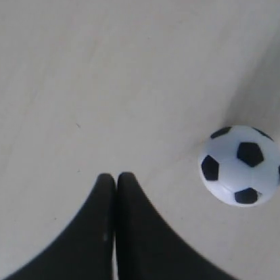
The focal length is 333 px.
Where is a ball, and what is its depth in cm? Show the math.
Location: (241, 165)
Edges: (218, 198), (264, 133)
Size in pixels = sqrt((264 - 218)^2 + (198 - 133)^2) = 80 px
True size ≈ 3.4 cm
Depth = focal length * true size / size in pixels = 333 * 3.4 / 80 = 14.2 cm
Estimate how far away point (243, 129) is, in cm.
14.3
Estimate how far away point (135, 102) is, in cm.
16.7
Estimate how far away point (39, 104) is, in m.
0.173
